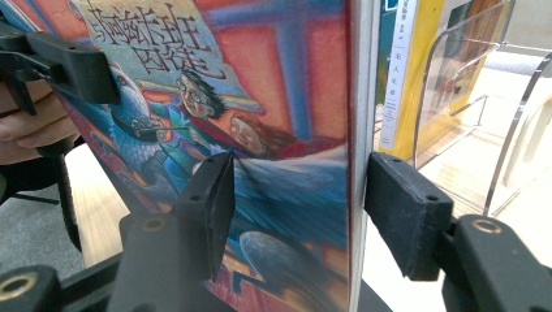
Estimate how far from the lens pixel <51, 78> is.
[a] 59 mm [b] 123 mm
[b]
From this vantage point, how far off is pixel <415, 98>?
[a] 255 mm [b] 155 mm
[a]
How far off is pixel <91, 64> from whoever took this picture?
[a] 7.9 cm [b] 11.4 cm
[b]
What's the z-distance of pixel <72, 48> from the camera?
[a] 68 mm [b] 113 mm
[b]
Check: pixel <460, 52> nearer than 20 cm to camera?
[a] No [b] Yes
[a]
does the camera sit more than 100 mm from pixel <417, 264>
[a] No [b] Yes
[a]
